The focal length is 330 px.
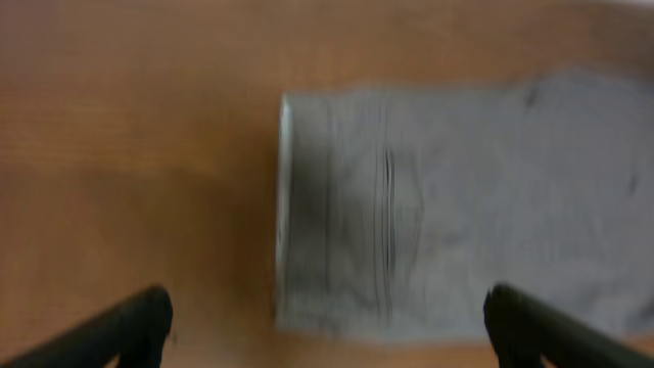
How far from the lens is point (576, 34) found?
46.6 cm

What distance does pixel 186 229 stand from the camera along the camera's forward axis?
28.7 centimetres

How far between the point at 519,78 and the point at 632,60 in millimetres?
195

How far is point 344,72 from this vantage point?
377 millimetres

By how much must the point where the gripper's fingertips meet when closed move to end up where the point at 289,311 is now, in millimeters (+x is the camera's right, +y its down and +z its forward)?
(-32, 71, 179)

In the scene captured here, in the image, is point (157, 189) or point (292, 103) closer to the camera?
point (157, 189)

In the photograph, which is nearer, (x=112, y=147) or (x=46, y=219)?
(x=46, y=219)

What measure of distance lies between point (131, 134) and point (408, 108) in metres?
0.284

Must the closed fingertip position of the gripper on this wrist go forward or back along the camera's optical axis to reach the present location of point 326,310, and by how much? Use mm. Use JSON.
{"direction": "forward", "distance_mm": 184}

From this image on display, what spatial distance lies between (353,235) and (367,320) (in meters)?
0.074

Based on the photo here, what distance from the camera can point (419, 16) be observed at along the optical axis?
0.429m

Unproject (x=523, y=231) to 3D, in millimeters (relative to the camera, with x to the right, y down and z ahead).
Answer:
(198, 48, 336)

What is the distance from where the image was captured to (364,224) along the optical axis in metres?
0.313

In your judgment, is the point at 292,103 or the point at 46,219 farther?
the point at 292,103

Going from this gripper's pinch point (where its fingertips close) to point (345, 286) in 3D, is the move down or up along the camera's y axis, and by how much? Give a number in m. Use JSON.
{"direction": "down", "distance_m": 0.055}

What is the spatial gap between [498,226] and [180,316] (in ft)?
0.997

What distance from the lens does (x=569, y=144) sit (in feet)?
1.278

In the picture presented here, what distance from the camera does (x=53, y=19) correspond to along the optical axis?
1.132 ft

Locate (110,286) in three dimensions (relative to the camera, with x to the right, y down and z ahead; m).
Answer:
(-0.174, 0.081, 0.262)

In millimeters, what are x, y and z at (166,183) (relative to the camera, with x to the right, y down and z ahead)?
(-148, -1, 299)

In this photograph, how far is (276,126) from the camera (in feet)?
1.108

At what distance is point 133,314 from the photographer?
7.8 cm

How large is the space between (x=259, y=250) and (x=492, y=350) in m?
0.221

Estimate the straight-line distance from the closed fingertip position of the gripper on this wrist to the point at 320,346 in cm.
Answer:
19.9

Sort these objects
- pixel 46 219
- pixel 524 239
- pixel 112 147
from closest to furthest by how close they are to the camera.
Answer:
pixel 46 219 → pixel 112 147 → pixel 524 239

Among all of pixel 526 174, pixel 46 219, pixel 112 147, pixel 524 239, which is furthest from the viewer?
pixel 526 174

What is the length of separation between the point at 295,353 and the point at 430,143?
9.60 inches
